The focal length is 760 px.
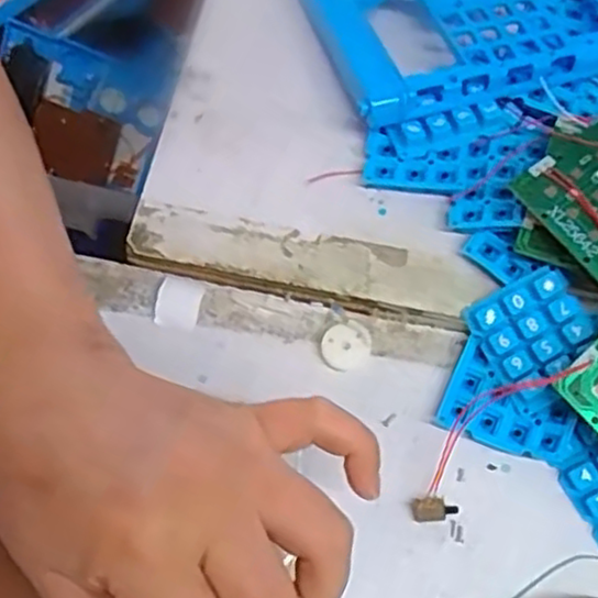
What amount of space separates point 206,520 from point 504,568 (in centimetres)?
16.8

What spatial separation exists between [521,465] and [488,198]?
0.426 feet

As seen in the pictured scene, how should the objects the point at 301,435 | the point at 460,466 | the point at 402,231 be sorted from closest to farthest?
the point at 301,435 → the point at 460,466 → the point at 402,231

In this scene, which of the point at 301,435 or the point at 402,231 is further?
the point at 402,231

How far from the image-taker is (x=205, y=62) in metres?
0.42

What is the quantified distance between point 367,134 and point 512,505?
19.7 cm

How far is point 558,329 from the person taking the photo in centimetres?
34.1

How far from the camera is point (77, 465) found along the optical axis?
21.9 centimetres

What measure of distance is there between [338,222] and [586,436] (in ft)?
0.51

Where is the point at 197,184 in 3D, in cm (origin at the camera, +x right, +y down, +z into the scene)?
(-4.8, -5.5, 38.0)

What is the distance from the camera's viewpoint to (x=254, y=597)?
21.7 centimetres

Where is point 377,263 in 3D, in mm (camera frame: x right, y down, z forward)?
(40, -16, 368)

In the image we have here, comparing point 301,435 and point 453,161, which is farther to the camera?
point 453,161

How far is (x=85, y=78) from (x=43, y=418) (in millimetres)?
541

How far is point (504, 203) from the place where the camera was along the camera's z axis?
1.199 ft

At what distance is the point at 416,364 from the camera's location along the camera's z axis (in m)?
0.36

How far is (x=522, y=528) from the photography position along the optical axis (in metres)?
0.33

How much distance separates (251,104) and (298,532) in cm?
24.8

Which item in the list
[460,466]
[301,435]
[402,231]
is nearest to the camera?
[301,435]

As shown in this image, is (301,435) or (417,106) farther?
(417,106)

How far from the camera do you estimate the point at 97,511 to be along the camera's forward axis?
0.690 ft

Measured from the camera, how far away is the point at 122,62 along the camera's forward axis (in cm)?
70.8

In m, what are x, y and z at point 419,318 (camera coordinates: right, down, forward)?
(0.060, 0.010, 0.364)
